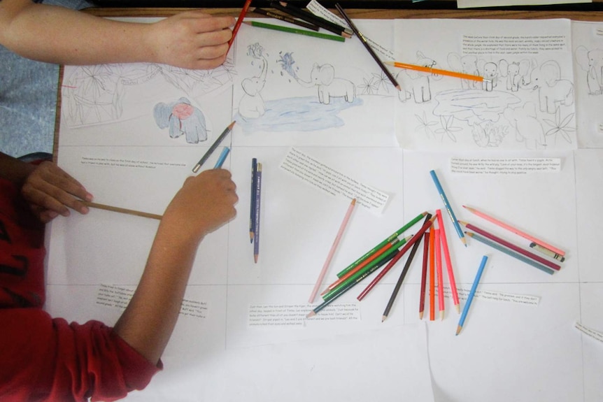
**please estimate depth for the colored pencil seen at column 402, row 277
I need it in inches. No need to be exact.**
It's about 35 inches away.

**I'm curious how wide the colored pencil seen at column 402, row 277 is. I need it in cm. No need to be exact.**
Best guess: 1 centimetre.

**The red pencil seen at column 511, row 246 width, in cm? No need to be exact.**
The red pencil seen at column 511, row 246: about 1 centimetre.

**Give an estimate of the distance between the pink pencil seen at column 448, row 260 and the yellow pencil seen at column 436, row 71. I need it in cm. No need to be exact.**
Just about 29 centimetres.

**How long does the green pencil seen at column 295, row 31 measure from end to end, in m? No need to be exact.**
It's about 0.16 metres long.

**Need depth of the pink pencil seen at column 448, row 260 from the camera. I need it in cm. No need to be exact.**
Looks like 89 centimetres.

